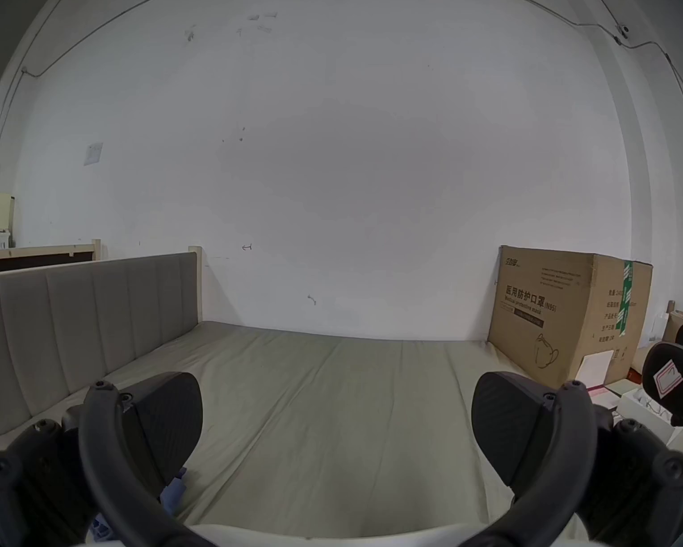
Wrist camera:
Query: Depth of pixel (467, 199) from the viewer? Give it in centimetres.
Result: 110.9 cm.
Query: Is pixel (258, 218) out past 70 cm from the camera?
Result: Yes.
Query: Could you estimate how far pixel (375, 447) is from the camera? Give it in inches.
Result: 19.3 in.
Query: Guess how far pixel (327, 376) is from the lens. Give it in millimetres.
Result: 806 mm.
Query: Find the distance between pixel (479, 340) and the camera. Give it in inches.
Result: 46.5 in.
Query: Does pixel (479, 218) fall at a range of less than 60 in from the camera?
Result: Yes.
